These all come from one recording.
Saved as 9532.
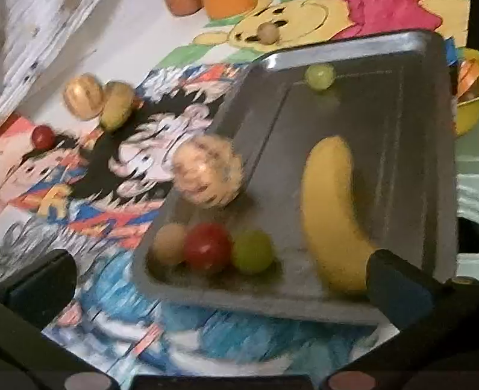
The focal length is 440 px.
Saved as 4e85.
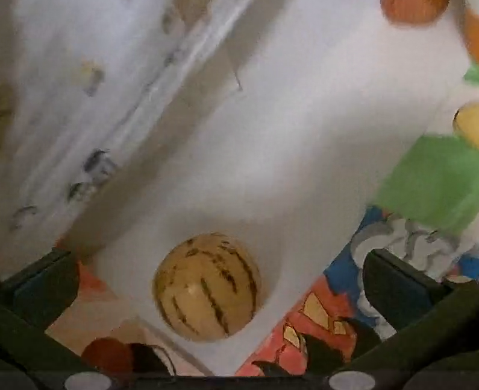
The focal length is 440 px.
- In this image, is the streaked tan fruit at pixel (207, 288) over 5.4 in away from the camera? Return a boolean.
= True
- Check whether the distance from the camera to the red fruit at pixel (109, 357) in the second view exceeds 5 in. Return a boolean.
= True
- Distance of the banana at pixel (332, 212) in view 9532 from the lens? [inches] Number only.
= 9.7
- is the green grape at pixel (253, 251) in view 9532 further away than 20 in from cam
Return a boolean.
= False
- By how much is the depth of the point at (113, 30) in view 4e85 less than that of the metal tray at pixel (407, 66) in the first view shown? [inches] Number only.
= 6.4
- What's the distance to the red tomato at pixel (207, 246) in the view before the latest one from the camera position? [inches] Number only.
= 10.8
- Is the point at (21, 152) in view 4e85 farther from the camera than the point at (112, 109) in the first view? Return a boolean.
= False
